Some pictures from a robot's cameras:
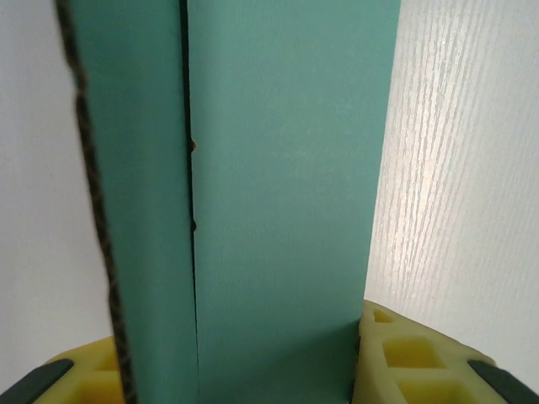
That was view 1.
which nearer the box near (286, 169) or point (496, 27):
The box near (286, 169)
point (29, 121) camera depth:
166 mm
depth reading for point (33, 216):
178 mm
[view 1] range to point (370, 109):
68 mm
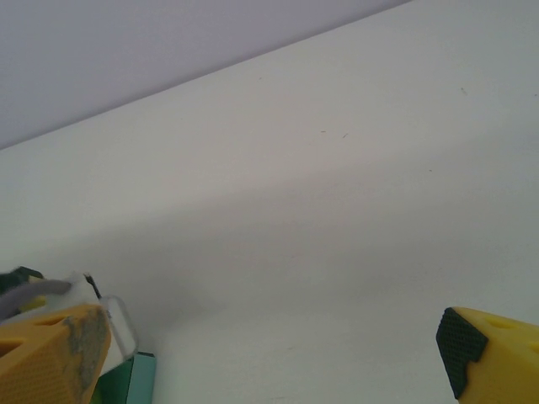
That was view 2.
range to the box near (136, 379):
258 mm
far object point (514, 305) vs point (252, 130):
Point (252, 130)
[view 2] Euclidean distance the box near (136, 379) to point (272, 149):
273 mm
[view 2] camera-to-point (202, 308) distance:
304 mm
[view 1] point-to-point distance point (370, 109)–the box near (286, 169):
21 mm
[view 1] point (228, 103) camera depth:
65 mm
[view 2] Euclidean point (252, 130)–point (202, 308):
238 mm
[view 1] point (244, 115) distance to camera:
66 mm
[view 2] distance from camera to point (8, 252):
451 mm
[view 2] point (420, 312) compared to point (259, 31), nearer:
Point (420, 312)
